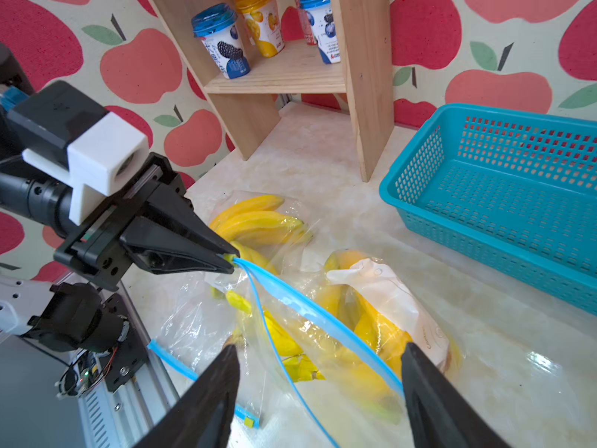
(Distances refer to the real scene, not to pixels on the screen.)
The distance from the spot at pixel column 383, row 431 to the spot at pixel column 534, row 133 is 49 cm.
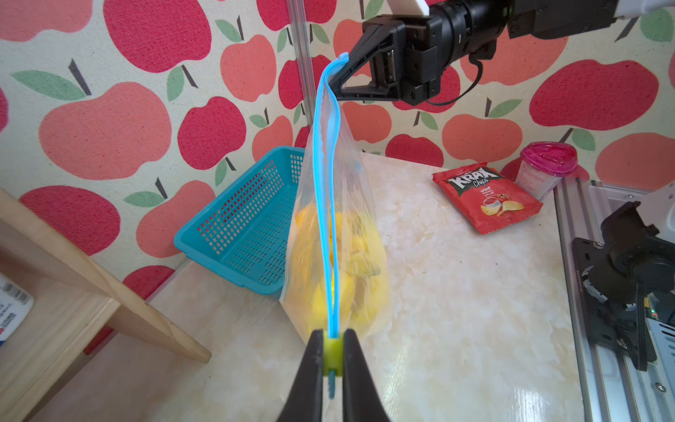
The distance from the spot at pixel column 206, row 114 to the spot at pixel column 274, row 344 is 48 cm.
